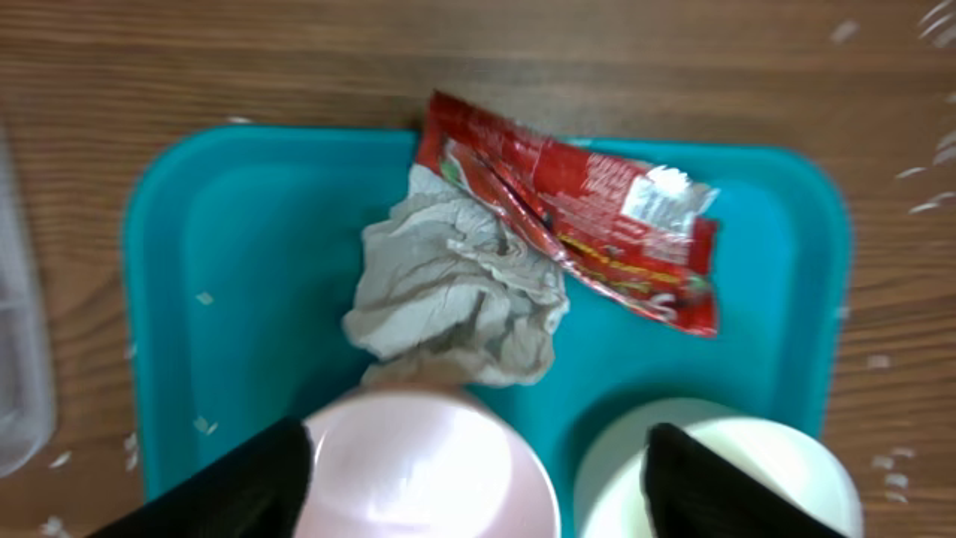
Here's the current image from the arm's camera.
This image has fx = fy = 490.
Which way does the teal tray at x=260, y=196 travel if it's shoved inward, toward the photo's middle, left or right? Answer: Right.
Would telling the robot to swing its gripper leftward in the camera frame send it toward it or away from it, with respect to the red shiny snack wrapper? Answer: Away from it.
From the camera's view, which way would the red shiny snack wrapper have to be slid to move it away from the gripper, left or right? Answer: Right.
